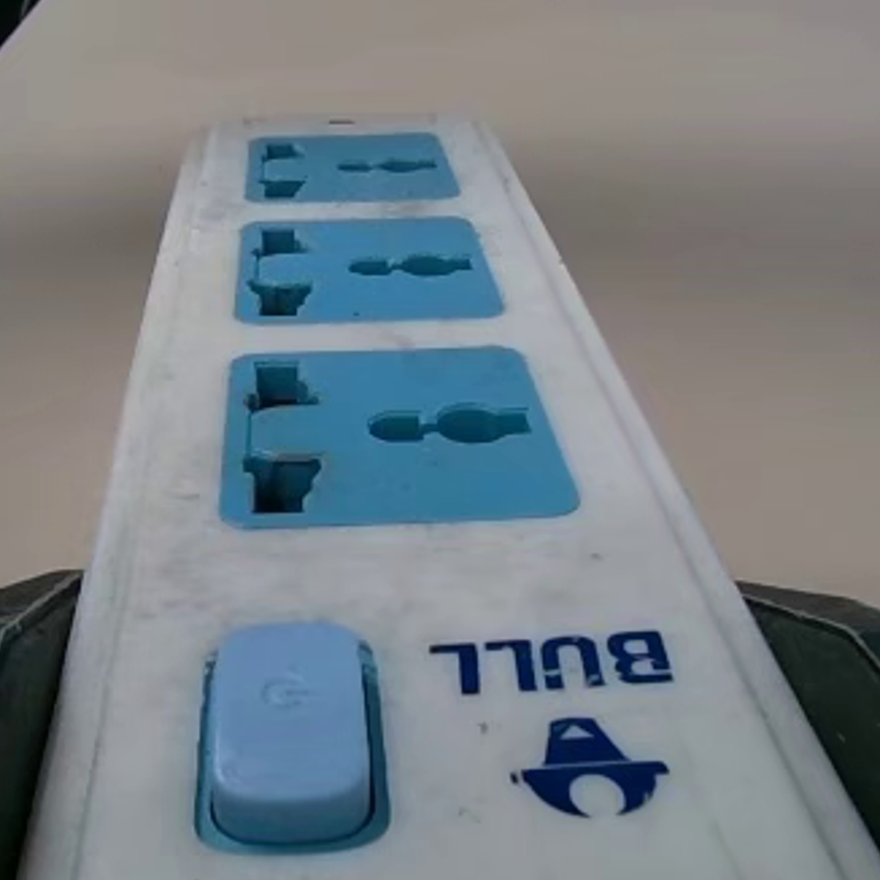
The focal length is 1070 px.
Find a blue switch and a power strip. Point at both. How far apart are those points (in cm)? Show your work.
Blue switch: pixel (284, 781), depth ≈ 6.7 cm
Power strip: pixel (441, 773), depth ≈ 7.0 cm
Gap in the image plane ≈ 1.0 cm
Depth gap = 7.0 − 6.7 = 0.3 cm
Straight-line distance = √(gap in the image plane² + depth gap²) = √(1.0² + 0.3²) = 1.0 cm
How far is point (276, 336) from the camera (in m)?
0.124
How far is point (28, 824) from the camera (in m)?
0.069
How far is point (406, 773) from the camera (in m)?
0.070
